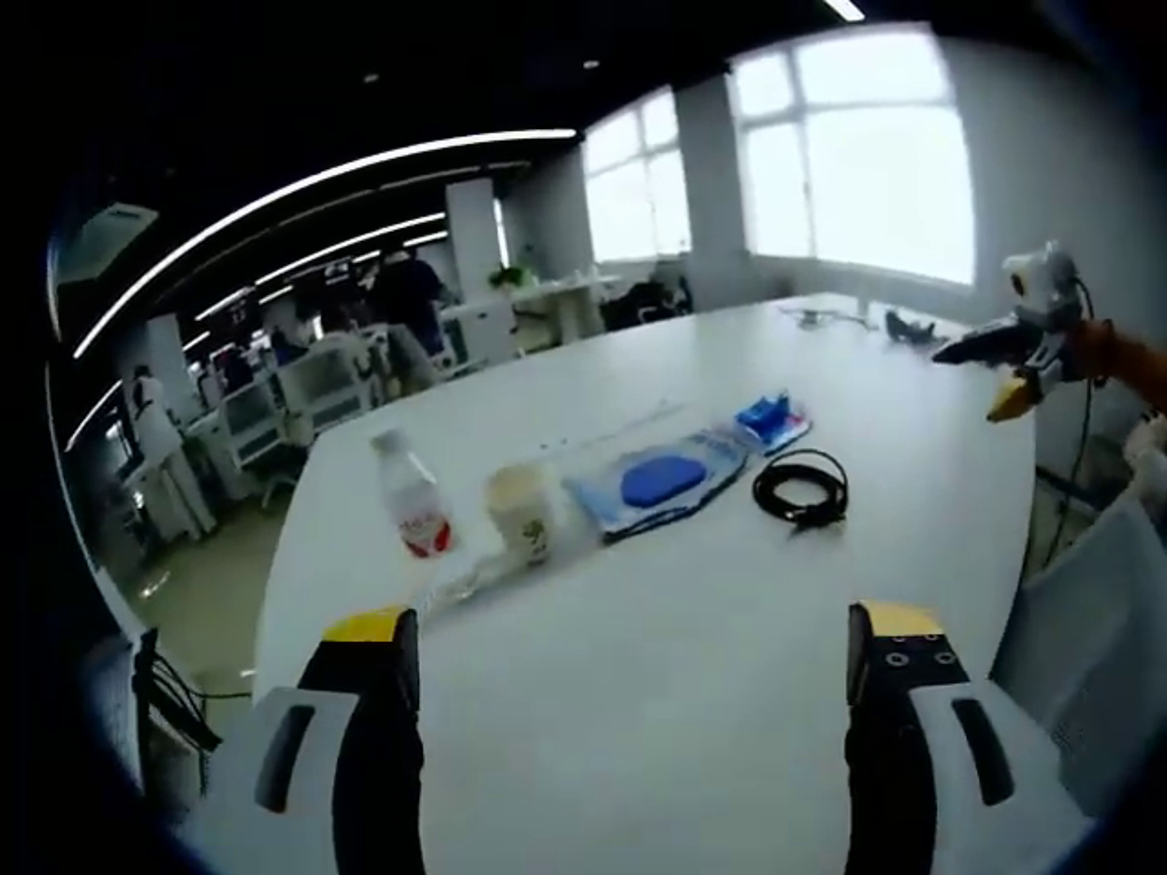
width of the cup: 52 mm.
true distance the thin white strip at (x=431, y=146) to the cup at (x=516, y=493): 4266 mm.
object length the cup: 99 mm.
